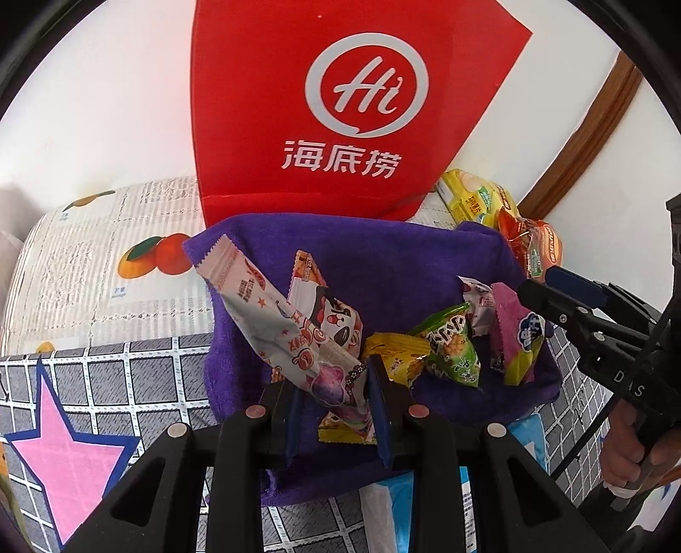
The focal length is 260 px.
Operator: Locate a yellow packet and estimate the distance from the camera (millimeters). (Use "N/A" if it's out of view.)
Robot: x=395, y=362, 146 mm
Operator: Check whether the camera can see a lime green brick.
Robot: No.
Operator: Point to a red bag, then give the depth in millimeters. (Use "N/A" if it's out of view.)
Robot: x=357, y=106, 140 mm
